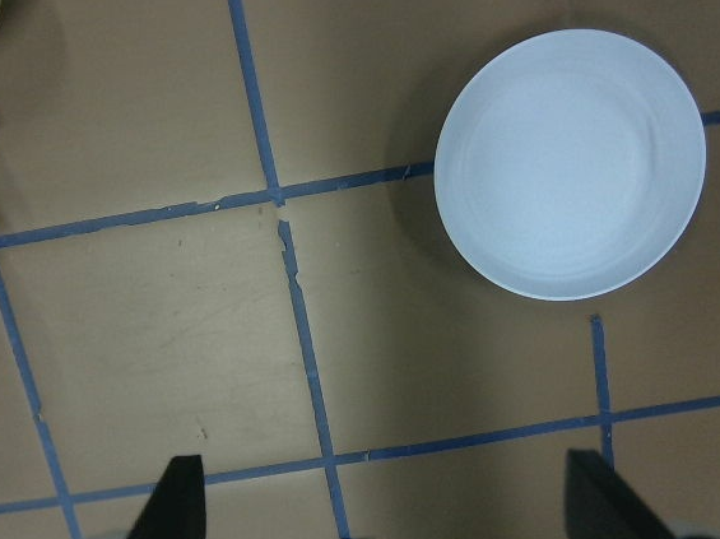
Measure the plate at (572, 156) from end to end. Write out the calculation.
Physical size ~ 19.9 cm
Endpoints: (470, 264), (670, 65)
Size in pixels = sqrt((670 - 470)**2 + (264 - 65)**2) = 282 px
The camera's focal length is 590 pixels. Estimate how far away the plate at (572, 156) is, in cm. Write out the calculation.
Depth = focal length * physical size / size in pixels = 590 * 19.9 / 282 = 41.6 cm
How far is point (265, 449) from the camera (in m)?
0.52
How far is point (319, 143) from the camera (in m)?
0.46
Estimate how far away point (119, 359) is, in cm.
49.8
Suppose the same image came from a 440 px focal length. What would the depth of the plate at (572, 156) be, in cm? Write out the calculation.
Depth = focal length * physical size / size in pixels = 440 * 19.9 / 282 = 31.0 cm
